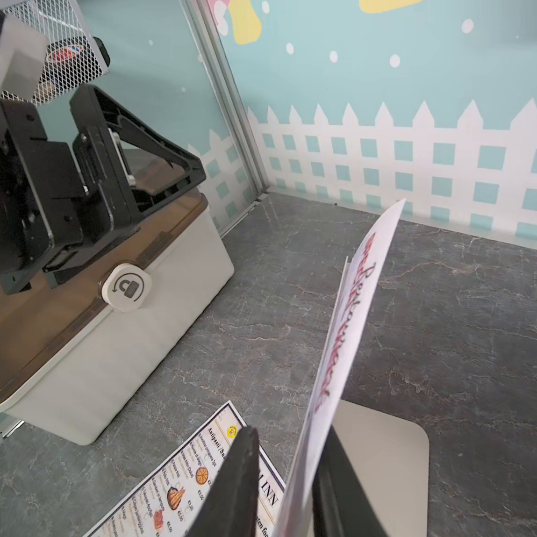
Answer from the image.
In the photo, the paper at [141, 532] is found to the left of the gripper.
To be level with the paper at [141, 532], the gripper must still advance 0.109m.
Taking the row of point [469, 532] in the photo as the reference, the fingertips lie above it.
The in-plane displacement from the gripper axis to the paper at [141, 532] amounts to 0.146m to the left and 0.271m down.
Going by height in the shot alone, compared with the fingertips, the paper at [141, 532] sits lower.
